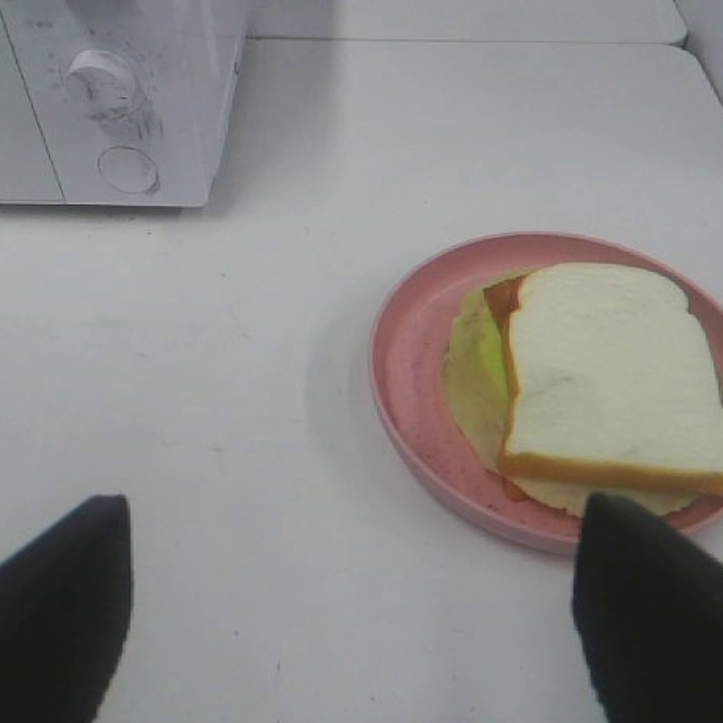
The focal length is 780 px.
the sandwich at pixel [610, 387] side relative to gripper (left/right):
right
the round pink plate at pixel [395, 370] lateral side:
right
